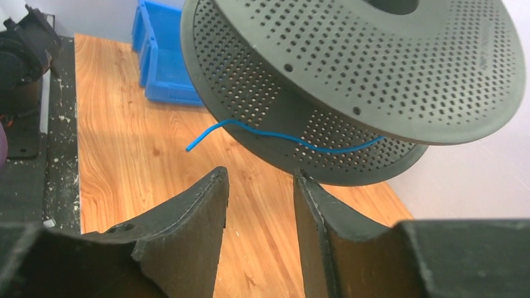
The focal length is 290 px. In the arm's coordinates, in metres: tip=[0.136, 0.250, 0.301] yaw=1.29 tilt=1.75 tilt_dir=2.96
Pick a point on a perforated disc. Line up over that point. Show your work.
Perforated disc: pixel (396, 49)
Spot straight below the gripper: (260, 175)
Error right in the picture ≈ 0.029 m
Error up in the picture ≈ 0.022 m
Picture right, in the arm's axes = (cos(yaw), sin(yaw)) = (cos(1.29), sin(1.29)) = (0.277, 0.961)
Picture up, in the arm's axes = (-sin(yaw), cos(yaw)) = (-0.961, 0.277)
Move = error right × picture right + error up × picture up = 0.029 × (0.277, 0.961) + 0.022 × (-0.961, 0.277) = (-0.013, 0.034) m
Target = tip + move = (0.136, 0.250) + (-0.013, 0.034) = (0.123, 0.284) m
Distance to move = √((-0.013)² + 0.034²) = 0.036 m
Already lined up (within 0.02 m)? 0.036 ≥ 0.02, so no
